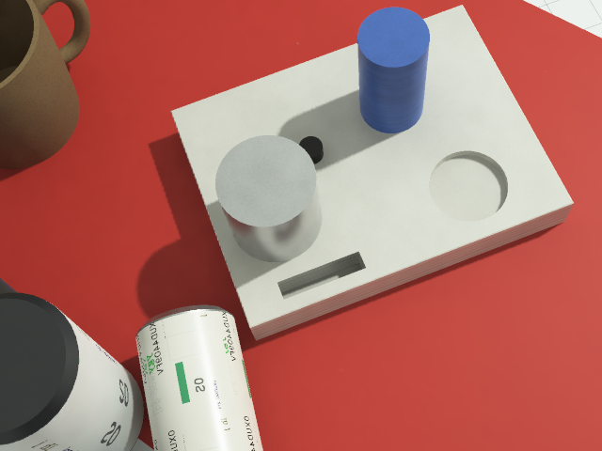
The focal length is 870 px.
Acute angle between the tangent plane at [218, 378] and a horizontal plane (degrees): 34 deg
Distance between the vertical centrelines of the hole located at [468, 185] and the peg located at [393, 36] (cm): 6.7 centimetres
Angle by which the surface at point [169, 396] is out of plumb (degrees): 67 deg
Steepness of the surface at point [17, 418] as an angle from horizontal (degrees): 0 deg
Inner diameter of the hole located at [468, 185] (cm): 4.4 centimetres
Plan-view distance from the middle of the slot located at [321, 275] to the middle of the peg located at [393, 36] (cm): 11.2 centimetres
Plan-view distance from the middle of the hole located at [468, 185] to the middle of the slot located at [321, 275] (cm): 9.7 centimetres
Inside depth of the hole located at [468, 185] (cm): 0.6 centimetres
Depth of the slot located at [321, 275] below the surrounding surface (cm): 1.9 centimetres
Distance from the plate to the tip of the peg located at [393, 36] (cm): 6.9 centimetres
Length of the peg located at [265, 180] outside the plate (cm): 5.0 centimetres
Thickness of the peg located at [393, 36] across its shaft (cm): 3.7 centimetres
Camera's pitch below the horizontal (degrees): 67 deg
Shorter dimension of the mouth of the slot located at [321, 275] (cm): 1.0 centimetres
